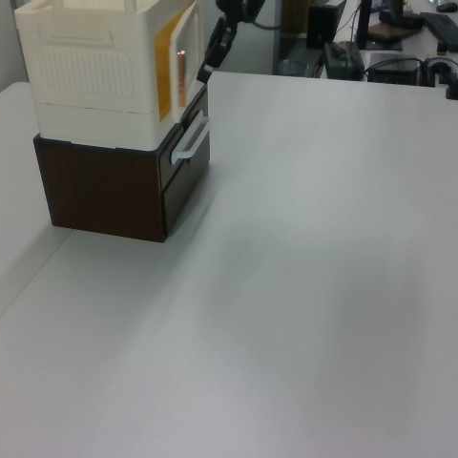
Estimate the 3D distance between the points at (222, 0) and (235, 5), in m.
0.025
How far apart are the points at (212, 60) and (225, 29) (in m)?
0.059
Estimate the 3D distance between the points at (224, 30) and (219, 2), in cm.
4.5
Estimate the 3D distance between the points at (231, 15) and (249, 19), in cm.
3.2
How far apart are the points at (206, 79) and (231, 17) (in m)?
0.124
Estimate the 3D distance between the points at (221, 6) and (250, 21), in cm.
5.4
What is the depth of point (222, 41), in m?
0.963
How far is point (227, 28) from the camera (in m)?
0.974
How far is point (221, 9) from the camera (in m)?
0.965
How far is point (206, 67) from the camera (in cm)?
103.4
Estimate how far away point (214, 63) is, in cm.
101.3
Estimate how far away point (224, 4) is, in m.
0.960
